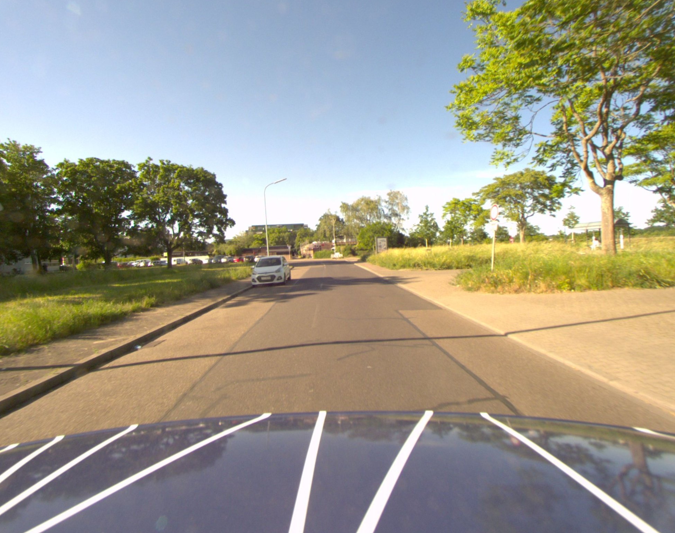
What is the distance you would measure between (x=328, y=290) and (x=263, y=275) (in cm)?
371

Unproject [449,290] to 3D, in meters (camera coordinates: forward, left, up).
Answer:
(11.98, -4.13, -0.90)

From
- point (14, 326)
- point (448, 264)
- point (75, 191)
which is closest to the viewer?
point (14, 326)

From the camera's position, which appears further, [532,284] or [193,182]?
[193,182]

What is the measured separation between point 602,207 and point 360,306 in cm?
967

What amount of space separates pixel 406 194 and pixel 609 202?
55343 millimetres

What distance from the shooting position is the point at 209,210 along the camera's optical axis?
3600 centimetres

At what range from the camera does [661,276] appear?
9.66 metres

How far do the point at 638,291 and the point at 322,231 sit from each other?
58720 mm

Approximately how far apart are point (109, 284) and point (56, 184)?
96.1 feet

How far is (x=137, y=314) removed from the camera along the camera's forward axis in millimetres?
9061

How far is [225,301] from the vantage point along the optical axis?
1166cm

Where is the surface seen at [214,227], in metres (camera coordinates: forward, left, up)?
(38.55, 15.51, 4.90)

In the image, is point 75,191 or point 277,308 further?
point 75,191

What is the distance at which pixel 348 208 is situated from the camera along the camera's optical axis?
63824mm

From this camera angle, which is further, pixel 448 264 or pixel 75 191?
pixel 75 191

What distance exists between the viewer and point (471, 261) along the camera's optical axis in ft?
70.5

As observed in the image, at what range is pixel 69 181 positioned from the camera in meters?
36.7

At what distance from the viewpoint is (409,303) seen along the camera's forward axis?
1002 cm

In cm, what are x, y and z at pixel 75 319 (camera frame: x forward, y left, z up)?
(696, 600, -121)

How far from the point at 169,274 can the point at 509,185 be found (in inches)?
1766

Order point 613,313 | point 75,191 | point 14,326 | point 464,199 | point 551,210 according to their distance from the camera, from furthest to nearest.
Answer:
point 464,199 > point 551,210 > point 75,191 > point 613,313 > point 14,326

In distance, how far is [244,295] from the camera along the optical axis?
13.6 meters
